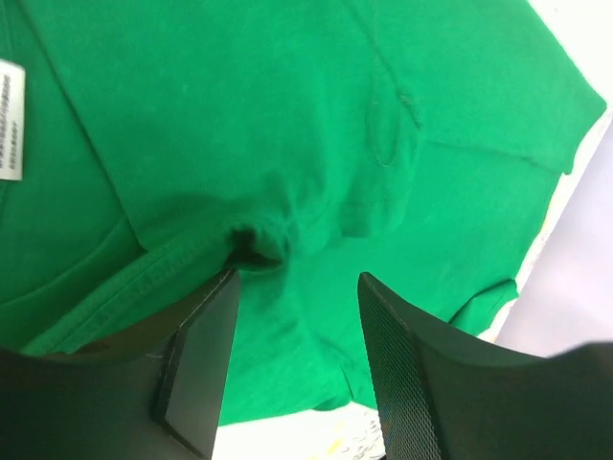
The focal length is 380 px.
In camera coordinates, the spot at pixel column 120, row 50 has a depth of 11.2 centimeters.
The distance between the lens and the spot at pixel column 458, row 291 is 42.3 centimeters.
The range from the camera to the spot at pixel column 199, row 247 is 13.7 centimeters.
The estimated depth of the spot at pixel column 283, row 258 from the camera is 16.7 centimeters.
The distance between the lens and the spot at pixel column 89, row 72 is 11.0 centimeters.
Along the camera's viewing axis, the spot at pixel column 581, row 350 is 3.6 centimeters out.
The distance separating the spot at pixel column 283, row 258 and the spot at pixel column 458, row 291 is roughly 32.1 centimeters.
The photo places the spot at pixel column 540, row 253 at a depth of 65.7 centimeters.
